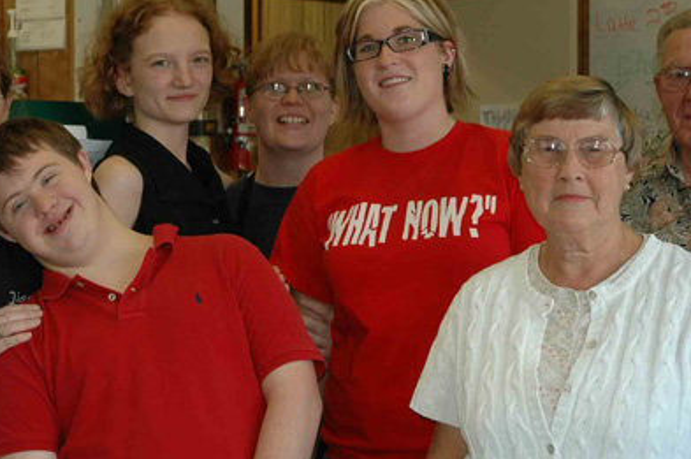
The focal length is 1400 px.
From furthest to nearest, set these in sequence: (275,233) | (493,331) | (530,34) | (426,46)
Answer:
(530,34), (275,233), (426,46), (493,331)

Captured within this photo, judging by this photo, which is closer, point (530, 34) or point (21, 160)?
point (21, 160)

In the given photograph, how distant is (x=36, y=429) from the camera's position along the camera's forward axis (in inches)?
78.2

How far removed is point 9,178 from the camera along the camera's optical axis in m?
2.03

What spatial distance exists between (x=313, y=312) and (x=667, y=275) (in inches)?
30.7

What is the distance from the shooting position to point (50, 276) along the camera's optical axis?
6.81 ft

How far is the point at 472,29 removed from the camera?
21.6 feet

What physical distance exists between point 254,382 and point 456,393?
293 mm

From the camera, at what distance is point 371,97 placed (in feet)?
7.87

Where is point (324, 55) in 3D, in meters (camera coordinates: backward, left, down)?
(-3.06, 0.05, -0.38)

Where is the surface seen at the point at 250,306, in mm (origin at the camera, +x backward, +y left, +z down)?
(-2071, 140, 115)

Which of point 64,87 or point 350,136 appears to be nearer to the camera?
point 350,136

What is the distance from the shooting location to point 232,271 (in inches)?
81.8

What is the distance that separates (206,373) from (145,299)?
0.14 meters

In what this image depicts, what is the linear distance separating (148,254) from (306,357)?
0.28 metres

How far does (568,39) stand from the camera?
6.21 metres

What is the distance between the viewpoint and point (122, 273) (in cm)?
207

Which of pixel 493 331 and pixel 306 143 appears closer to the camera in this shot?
pixel 493 331

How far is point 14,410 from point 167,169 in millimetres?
824

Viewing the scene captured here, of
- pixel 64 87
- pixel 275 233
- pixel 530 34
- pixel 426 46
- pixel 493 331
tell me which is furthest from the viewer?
pixel 530 34

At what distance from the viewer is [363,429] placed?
235cm

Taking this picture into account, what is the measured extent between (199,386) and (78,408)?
0.60 feet

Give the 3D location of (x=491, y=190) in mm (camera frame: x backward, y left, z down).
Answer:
(-2337, -238, -64)
